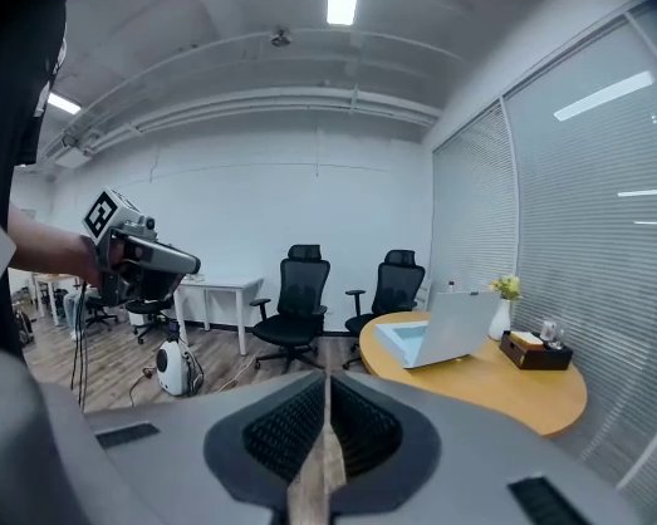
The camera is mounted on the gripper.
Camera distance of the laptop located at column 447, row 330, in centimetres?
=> Approximately 48.0 centimetres.
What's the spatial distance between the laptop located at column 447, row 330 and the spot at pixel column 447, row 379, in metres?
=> They're about 0.156 metres apart.
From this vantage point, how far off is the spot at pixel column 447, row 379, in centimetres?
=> Close to 45.0 centimetres.
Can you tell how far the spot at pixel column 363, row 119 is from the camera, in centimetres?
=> 223.0 centimetres or so.
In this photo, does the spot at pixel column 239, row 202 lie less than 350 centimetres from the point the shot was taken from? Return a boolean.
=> True
